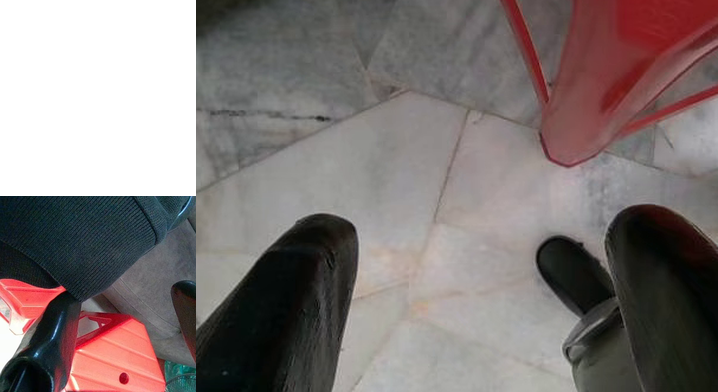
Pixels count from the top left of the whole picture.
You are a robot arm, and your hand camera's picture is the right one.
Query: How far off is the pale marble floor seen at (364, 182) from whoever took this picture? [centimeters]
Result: 67.4cm from the camera.
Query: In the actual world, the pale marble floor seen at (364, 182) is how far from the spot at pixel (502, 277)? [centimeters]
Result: Close to 23.2cm.
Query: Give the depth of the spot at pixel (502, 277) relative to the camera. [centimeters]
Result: Its depth is about 65.0cm.
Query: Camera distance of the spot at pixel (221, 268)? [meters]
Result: About 0.712m from the camera.
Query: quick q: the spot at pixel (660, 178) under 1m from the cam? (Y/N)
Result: Y.
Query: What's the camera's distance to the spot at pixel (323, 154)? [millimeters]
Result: Roughly 682mm.
